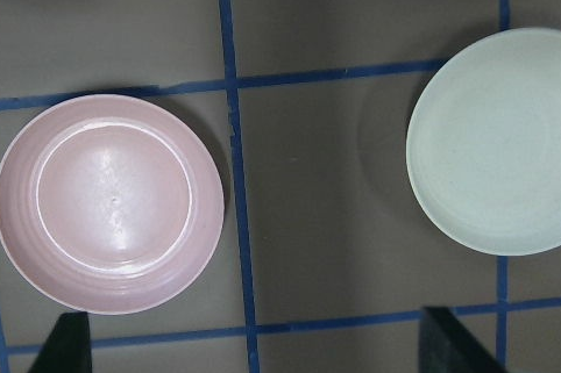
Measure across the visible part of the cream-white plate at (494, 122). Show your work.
Physical size ≈ 19.7 cm
Edge pixels: (492, 35), (492, 253)
Size in the image = 253 - 35 = 218 px
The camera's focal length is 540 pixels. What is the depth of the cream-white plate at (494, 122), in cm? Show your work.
Distance = focal length · physical size / size in the image = 540 · 19.7 / 218 = 48.8 cm
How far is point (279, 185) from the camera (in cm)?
50.0
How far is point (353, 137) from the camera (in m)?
0.492
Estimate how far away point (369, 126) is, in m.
0.490
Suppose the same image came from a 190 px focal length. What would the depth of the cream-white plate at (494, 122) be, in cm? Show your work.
Distance = focal length · physical size / size in the image = 190 · 19.7 / 218 = 17.2 cm
